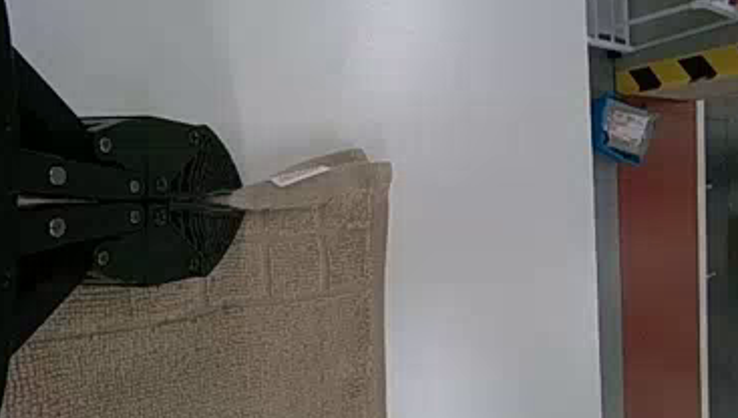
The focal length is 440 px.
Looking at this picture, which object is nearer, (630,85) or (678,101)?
(630,85)

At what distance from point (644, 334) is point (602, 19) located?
5.010 ft

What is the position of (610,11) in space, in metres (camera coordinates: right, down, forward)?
(0.918, -0.754, 1.603)

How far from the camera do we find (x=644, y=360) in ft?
7.010

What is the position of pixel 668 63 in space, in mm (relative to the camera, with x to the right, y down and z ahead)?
(1187, -578, 1664)

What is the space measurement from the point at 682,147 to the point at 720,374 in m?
1.484

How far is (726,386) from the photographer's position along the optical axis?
2.650m

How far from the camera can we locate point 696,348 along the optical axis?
7.921 feet

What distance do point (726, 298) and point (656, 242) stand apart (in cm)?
99.1

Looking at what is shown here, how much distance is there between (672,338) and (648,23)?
5.369 ft

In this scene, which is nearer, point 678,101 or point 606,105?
point 606,105

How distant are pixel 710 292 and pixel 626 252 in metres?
0.990

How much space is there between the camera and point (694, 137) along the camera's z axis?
2257 millimetres

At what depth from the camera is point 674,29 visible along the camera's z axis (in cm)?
163.2

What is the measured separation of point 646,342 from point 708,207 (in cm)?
91.5

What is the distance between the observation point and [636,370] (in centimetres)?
210.5

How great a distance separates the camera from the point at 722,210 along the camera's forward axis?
2.509m

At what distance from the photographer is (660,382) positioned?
7.324 feet

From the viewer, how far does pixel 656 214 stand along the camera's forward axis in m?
2.110

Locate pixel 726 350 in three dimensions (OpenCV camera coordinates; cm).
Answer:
(223.0, 88.5, 263.4)
